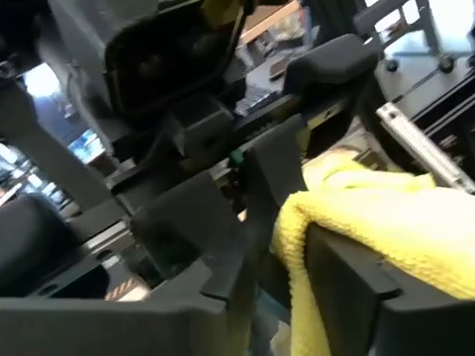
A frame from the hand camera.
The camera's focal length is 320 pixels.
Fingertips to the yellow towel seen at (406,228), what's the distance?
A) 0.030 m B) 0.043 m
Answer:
B
